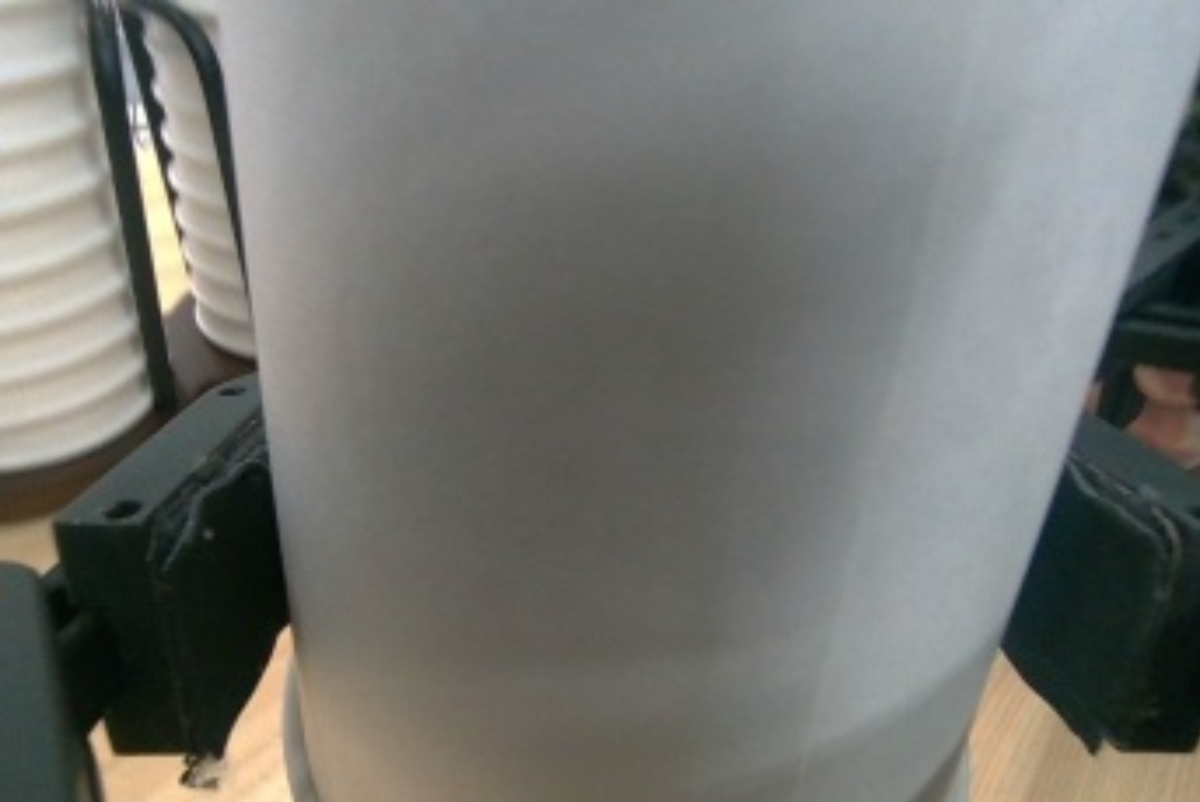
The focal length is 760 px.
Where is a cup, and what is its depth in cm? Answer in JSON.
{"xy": [676, 401], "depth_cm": 4.7}
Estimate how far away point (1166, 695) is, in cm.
7.1
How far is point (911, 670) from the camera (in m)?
0.062
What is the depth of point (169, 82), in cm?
22.6
